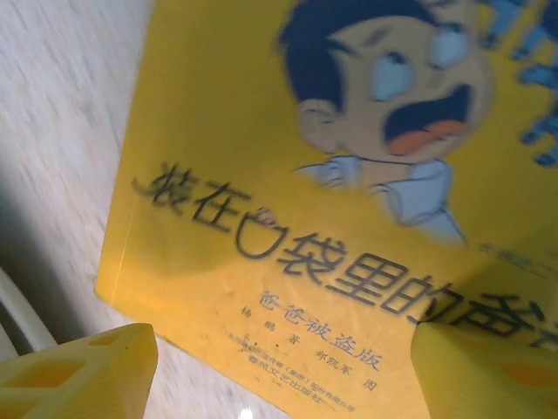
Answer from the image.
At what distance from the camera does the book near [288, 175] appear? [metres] 0.085 m
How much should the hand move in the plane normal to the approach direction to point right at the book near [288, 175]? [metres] 0.001 m right / 0.043 m up
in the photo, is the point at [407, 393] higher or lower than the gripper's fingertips lower
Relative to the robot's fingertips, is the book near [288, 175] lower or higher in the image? higher
